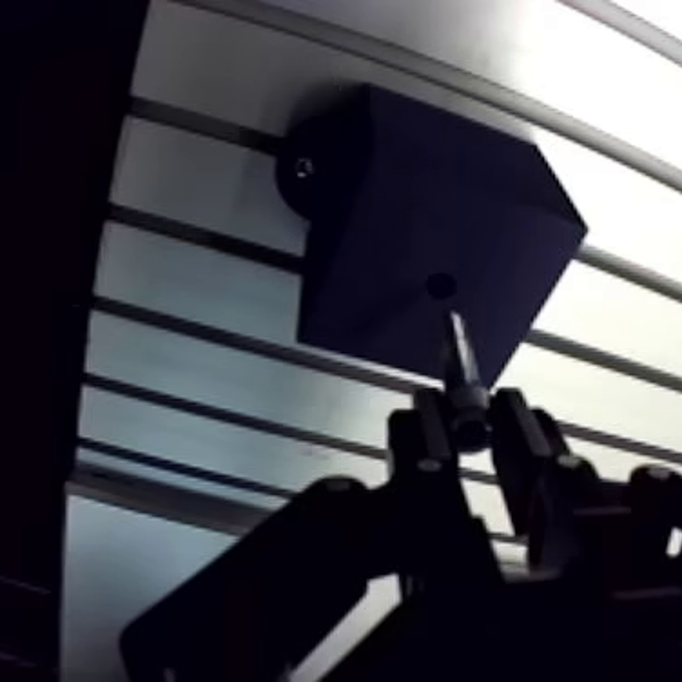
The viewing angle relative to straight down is 38°.
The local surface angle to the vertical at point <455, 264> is 88°.
